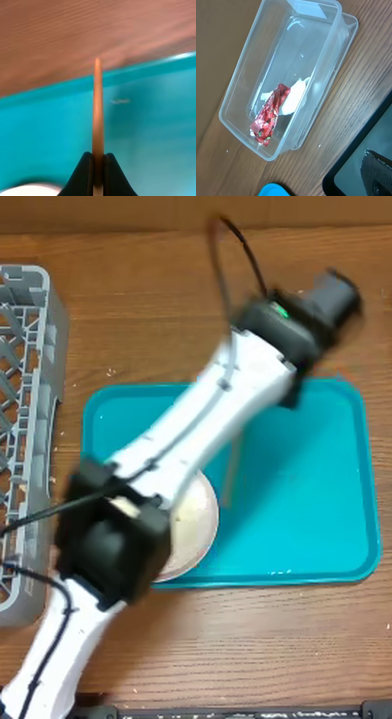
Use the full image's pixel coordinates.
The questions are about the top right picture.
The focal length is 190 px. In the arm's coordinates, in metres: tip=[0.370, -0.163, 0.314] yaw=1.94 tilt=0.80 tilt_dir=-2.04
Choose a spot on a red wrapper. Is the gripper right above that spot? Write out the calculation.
Red wrapper: at (268, 117)
Spot straight below the gripper: (367, 127)
Gap right in the picture ≈ -0.186 m
Gap up in the picture ≈ 0.017 m
Picture right, in the arm's axes = (cos(yaw), sin(yaw)) = (cos(1.94), sin(1.94)) = (-0.361, 0.933)
Picture up, in the arm's axes = (-sin(yaw), cos(yaw)) = (-0.933, -0.361)
Move = gap right × picture right + gap up × picture up = -0.186 × (-0.361, 0.933) + 0.017 × (-0.933, -0.361) = (0.051, -0.180) m
Target = tip + move = (0.370, -0.163) + (0.051, -0.180) = (0.421, -0.343) m
Distance to move = √(0.051² + (-0.180)²) = 0.187 m
Lined up (within 0.02 m)? 0.187 ≥ 0.02, so no
